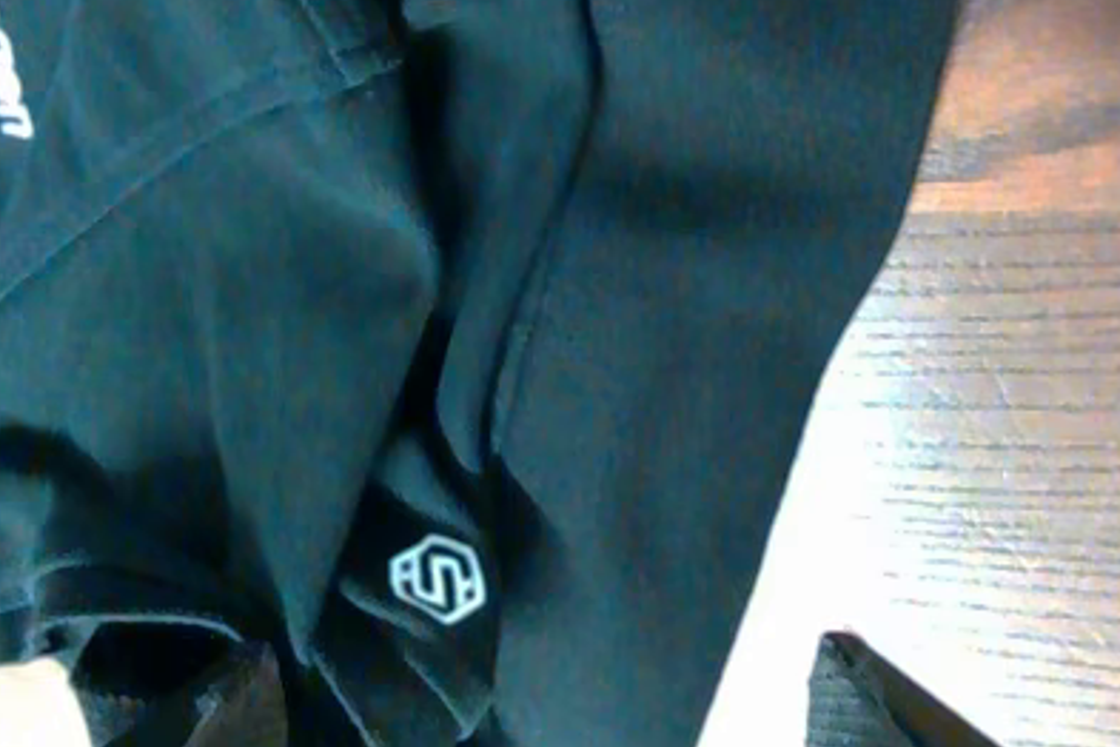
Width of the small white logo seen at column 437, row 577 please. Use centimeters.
~1.6 centimeters

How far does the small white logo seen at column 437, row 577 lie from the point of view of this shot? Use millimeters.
~185 millimeters

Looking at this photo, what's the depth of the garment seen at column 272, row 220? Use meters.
~0.185 meters

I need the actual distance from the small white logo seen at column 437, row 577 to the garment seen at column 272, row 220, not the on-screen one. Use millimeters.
~79 millimeters

